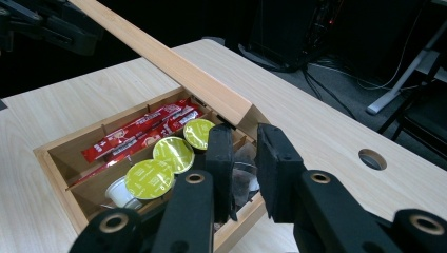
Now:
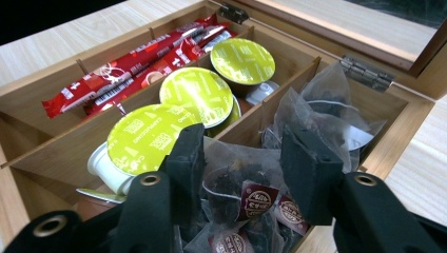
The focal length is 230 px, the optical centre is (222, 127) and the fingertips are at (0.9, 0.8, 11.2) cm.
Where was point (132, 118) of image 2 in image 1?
[138, 167]
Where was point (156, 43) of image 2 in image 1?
[152, 119]
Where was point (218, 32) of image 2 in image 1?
[190, 111]
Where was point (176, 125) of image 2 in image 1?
[162, 173]
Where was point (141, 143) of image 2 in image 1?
[143, 182]
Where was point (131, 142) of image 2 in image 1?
[138, 181]
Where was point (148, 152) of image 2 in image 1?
[147, 186]
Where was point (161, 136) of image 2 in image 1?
[154, 178]
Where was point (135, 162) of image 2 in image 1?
[140, 192]
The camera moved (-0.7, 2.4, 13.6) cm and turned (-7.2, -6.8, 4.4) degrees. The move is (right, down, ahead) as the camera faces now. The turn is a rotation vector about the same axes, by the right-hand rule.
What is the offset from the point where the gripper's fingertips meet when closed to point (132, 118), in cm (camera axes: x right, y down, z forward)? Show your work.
Same point in image 1: (138, 167)
Lens distortion: small
Corrected for the turn = (138, 167) rotated by (7.2, 6.8, -4.4) degrees = (171, 142)
Shift in x = 171 − 132 = 39 px
Pixels from centre = 171 − 222 = -51 px
Depth = (focal length × move right − pixels from centre × move ahead) / shift = (230 × (-0.7) − (-51) × 13.6) / 39 = (-161 − (-693.6)) / 39 = 532.6 / 39 = 13.7 cm
Right of the camera = (x − centre x) × depth / focal length = (132 − 222) × 13.7 / 230 = -5.4 cm
Down from the camera = (y − centre y) × depth / focal length = (118 − 127) × 13.7 / 230 = -0.5 cm
From the fingertips = (right, down, depth) − fingertips = (-5.4, -0.5, 13.7) − (0.9, 0.8, 11.2) = (-6.3, -1.3, 2.5) cm
Between the fingers? no
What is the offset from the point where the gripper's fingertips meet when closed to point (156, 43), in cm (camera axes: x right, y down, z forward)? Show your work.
Same point in image 1: (152, 119)
Lens distortion: small
Corrected for the turn = (152, 119) rotated by (7.2, 6.8, -4.4) degrees = (179, 95)
Shift in y = 95 − 43 = 52 px
Pixels from centre = 95 − 127 = -32 px
Depth = (focal length × move down − pixels from centre × move ahead) / shift = (230 × 2.4 − (-32) × 13.6) / 52 = (552 − (-435.2)) / 52 = 987.2 / 52 = 19.0 cm
Right of the camera = (x − centre x) × depth / focal length = (156 − 222) × 19.0 / 230 = -5.5 cm
Down from the camera = (y − centre y) × depth / focal length = (43 − 127) × 19.0 / 230 = -6.9 cm
From the fingertips = (right, down, depth) − fingertips = (-5.5, -6.9, 19.0) − (0.9, 0.8, 11.2) = (-6.4, -7.7, 7.8) cm
Between the fingers? no
